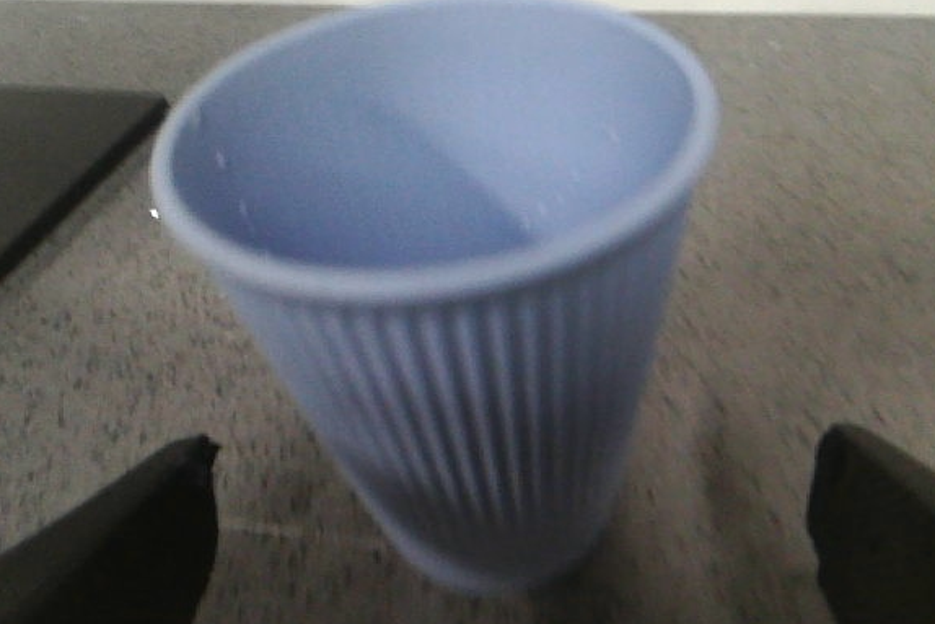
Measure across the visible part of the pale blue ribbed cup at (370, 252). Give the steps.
Physical span ≈ 7.6 cm
Endpoints: (154, 193), (655, 332)
Apparent span = √((655 − 154)² + (332 − 193)²) = 520 px
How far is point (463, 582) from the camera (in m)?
0.165
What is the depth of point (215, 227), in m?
0.121
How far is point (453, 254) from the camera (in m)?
0.173
